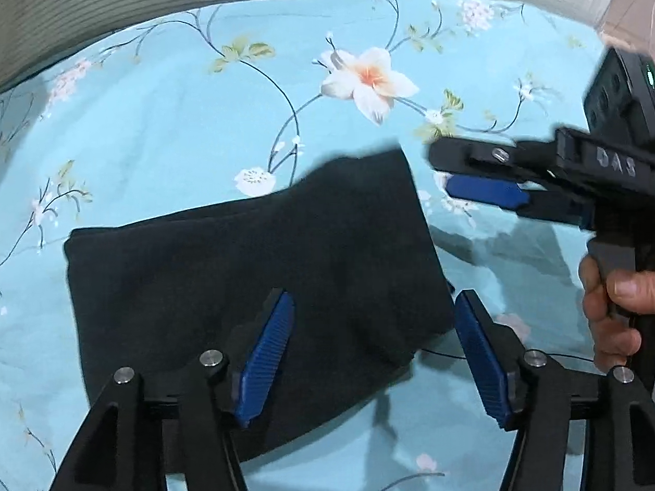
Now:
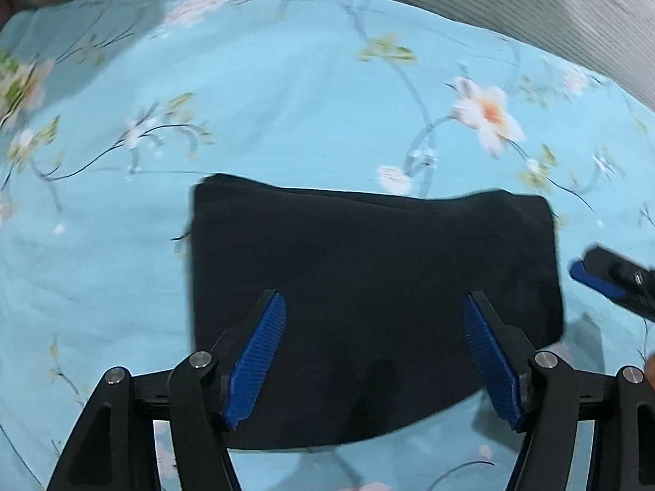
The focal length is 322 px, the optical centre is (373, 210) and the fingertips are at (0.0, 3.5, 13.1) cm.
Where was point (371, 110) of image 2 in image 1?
[227, 117]
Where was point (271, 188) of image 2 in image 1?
[109, 230]
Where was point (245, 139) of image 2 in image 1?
[115, 189]
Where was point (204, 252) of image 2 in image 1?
[77, 301]
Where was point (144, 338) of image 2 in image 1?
[70, 388]
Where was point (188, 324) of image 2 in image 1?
[81, 374]
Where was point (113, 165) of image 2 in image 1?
[28, 244]
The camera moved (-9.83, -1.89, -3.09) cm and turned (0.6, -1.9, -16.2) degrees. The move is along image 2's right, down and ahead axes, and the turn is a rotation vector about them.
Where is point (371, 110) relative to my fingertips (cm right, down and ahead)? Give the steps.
Match in image 1: (227, 117)
Lens distortion: too large to triangulate
Depth ≈ 30.5 cm
Right of the camera ≈ -0.2 cm
Down from the camera ≈ -9.8 cm
Offset = (right, down, depth) − fingertips = (-0.2, -9.8, 30.5) − (0.0, 3.5, 13.1) = (-0.2, -13.3, 17.4) cm
Between the fingers? no
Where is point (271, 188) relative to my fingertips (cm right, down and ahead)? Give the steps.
Match in image 1: (109, 230)
Lens distortion: too large to triangulate
Depth ≈ 19.8 cm
Right of the camera ≈ -6.5 cm
Down from the camera ≈ -1.4 cm
Offset = (right, down, depth) − fingertips = (-6.5, -1.4, 19.8) − (0.0, 3.5, 13.1) = (-6.5, -4.9, 6.7) cm
Between the fingers? no
